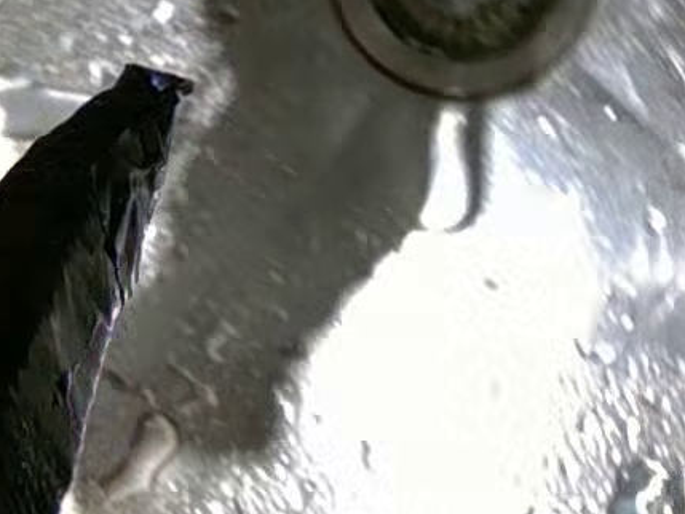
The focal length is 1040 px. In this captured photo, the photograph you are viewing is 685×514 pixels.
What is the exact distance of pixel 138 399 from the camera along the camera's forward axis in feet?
1.593

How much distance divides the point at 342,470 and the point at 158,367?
0.095m

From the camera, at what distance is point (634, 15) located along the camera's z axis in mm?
454

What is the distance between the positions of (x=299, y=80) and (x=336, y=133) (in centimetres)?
2.8

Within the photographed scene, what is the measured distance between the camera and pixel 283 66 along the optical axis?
0.463 metres

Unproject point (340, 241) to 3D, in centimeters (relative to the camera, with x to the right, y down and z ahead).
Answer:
(0.1, -0.7, 47.3)

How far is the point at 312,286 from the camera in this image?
0.476 metres

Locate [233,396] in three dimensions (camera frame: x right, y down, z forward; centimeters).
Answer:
(-4.8, 6.3, 48.4)

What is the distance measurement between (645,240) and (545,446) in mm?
105

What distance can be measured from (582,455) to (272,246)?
0.171 m

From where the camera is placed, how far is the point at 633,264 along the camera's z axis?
0.465 m

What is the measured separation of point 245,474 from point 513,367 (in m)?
0.132

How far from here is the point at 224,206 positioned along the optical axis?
1.548 feet

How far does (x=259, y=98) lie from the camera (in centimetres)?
46.5

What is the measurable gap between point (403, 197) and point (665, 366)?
0.468 ft

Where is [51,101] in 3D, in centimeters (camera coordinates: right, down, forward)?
(-12.4, -6.8, 46.2)

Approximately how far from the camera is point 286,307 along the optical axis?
0.477 meters

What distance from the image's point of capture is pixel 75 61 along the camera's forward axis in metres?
0.462
